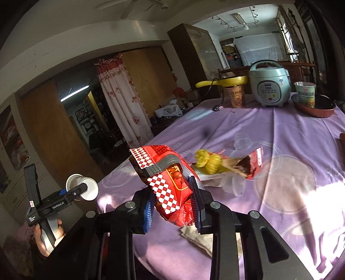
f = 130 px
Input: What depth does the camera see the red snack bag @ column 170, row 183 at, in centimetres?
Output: The red snack bag @ column 170, row 183 lies at roughly 10.2 cm from the camera.
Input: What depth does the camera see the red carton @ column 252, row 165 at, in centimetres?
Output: The red carton @ column 252, row 165 lies at roughly 19.7 cm from the camera.
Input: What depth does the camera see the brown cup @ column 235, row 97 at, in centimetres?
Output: The brown cup @ column 235, row 97 lies at roughly 58.1 cm from the camera.
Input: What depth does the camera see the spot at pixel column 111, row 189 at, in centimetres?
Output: The spot at pixel column 111, row 189 lies at roughly 39.2 cm from the camera.
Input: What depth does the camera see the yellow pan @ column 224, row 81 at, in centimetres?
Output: The yellow pan @ column 224, row 81 lies at roughly 55.7 cm from the camera.
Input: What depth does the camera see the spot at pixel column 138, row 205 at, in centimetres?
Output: The spot at pixel column 138, row 205 lies at roughly 8.2 cm from the camera.
